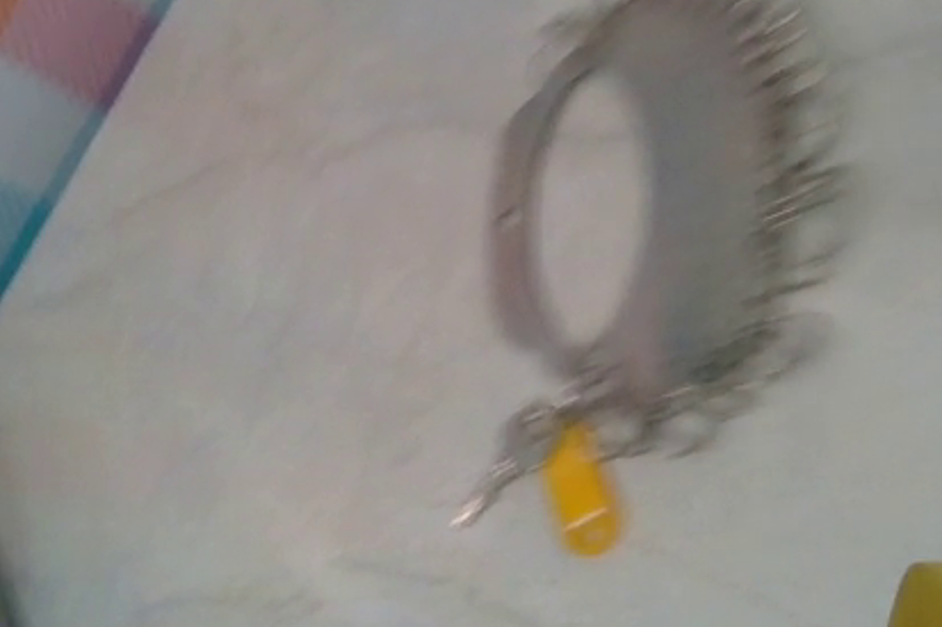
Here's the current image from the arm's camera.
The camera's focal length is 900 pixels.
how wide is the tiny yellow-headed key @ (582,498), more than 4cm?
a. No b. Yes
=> a
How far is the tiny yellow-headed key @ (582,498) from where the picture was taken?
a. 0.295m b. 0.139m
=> a
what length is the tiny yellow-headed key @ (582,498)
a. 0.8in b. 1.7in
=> b
